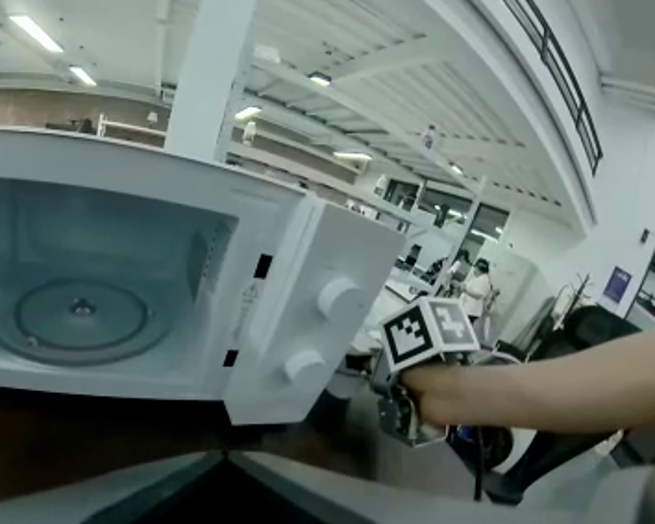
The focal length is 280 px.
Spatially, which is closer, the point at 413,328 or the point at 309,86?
the point at 413,328

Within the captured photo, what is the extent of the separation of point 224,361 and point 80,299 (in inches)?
8.68

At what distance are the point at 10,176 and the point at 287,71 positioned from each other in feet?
4.505

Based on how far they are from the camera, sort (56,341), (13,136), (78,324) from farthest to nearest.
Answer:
(78,324) → (56,341) → (13,136)

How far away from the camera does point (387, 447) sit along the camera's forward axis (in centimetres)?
34.4

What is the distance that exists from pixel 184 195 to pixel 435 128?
82.56 inches

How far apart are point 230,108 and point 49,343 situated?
1209 millimetres

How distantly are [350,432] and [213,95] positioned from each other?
1223 mm

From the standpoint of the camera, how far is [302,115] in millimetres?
1878

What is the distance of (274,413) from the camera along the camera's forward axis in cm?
26.9

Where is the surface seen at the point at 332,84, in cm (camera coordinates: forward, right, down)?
(308.5, 15.3, -197.4)

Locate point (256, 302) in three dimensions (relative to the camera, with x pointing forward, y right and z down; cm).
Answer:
(23.7, -6.1, 3.5)

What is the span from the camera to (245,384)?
0.242m

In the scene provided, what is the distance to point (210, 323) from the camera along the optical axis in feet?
0.749

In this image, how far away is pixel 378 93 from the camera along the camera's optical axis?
11.182ft

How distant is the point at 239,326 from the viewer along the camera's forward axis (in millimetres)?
239

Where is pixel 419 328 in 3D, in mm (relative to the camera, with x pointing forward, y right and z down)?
(325, 106, 72)

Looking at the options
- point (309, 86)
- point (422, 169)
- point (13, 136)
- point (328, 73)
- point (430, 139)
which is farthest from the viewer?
point (328, 73)

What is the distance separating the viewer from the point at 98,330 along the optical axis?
0.229 metres

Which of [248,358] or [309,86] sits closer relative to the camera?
[248,358]

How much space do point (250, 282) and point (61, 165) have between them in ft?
0.546

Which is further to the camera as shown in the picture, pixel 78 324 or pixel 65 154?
pixel 78 324

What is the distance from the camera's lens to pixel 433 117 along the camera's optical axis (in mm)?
3544
